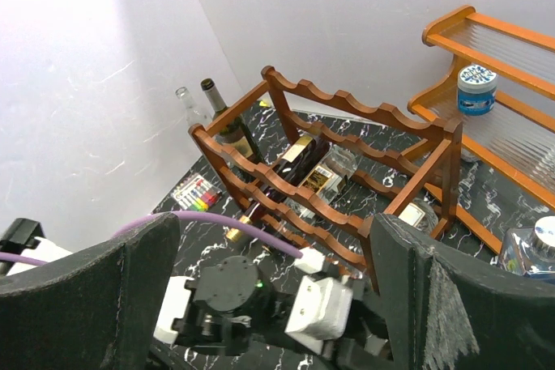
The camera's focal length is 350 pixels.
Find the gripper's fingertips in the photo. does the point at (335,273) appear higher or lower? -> lower
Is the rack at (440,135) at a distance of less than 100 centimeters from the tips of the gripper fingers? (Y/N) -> Y
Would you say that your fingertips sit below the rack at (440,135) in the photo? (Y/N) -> Y
